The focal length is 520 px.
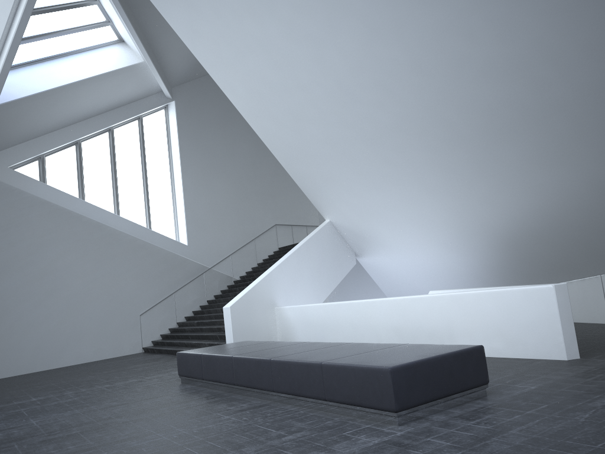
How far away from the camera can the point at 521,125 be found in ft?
29.0

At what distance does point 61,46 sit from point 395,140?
1093cm

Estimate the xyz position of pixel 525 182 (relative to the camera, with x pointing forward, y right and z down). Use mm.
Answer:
(10054, 4280, -856)

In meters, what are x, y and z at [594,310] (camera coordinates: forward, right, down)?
(11.50, 6.41, 1.84)

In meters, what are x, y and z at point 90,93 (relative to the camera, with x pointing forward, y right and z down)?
(16.89, -6.85, -4.29)

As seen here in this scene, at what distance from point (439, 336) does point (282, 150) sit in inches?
305

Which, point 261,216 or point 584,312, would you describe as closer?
point 584,312

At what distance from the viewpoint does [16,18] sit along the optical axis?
1201 centimetres

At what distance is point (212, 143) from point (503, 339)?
16.4m

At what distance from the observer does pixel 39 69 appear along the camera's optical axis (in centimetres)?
1539

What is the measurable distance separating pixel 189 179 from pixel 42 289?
282 inches

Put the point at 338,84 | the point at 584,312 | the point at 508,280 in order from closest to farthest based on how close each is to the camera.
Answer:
the point at 338,84 < the point at 584,312 < the point at 508,280

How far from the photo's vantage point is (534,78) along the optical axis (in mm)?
7856

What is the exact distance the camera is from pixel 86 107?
17.3m

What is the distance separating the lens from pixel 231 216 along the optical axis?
22341mm

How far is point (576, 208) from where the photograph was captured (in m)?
9.84

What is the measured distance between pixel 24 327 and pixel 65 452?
11.1 m

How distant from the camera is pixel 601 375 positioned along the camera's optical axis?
6.32 m

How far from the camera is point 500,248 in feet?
41.8

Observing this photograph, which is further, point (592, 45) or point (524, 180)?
point (524, 180)

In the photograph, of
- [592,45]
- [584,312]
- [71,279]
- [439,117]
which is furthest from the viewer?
[71,279]

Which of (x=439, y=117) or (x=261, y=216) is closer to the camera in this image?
(x=439, y=117)

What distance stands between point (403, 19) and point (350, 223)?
9188 mm
